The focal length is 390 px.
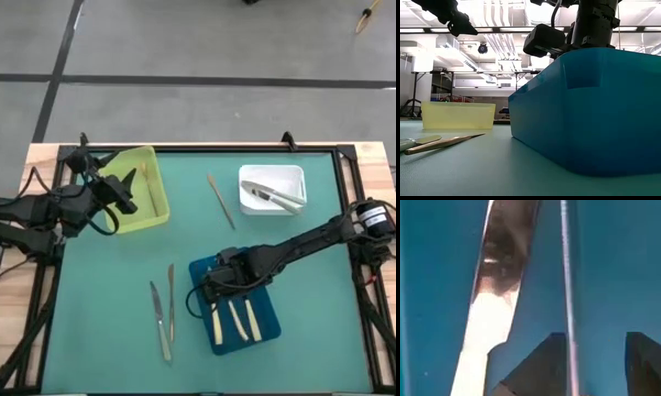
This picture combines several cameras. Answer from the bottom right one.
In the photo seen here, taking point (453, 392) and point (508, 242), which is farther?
point (453, 392)

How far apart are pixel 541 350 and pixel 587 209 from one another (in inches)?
2.49

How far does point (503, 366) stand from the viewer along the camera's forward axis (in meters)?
0.16

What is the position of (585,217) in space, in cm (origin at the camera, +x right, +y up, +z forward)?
(1.9, 2.8, 13.6)

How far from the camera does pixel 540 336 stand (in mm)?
152

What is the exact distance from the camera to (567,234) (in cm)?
13.8

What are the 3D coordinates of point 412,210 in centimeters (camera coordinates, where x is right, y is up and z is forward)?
(-4.3, 3.2, 14.8)

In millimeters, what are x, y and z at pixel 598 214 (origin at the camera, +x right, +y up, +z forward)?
(24, 29, 134)

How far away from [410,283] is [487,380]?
0.05 meters

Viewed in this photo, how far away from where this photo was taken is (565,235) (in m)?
0.14

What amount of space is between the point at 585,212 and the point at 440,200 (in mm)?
53

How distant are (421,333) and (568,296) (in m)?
0.06

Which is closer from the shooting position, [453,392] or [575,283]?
[575,283]

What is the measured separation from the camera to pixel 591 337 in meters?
0.15

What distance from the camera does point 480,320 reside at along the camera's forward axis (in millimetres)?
156

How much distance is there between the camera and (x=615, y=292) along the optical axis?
14.1 centimetres

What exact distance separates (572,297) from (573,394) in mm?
39

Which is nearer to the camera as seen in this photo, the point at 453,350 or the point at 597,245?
the point at 597,245

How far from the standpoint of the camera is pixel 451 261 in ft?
0.50

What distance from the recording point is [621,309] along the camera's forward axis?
0.14m
